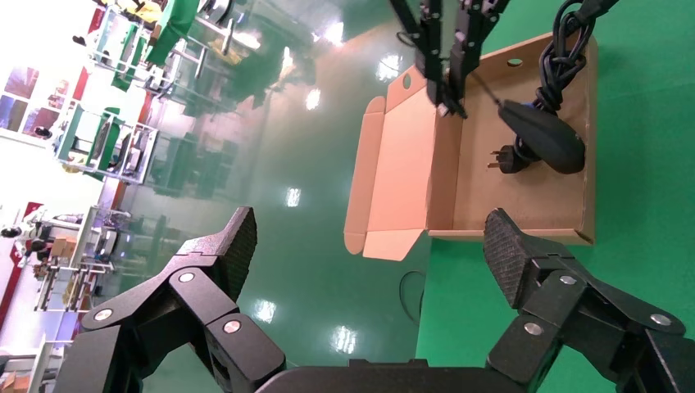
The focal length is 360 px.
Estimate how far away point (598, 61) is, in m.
0.402
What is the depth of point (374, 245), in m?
0.589
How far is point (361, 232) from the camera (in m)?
0.630
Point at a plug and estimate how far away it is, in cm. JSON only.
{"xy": [510, 163], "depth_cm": 43.4}
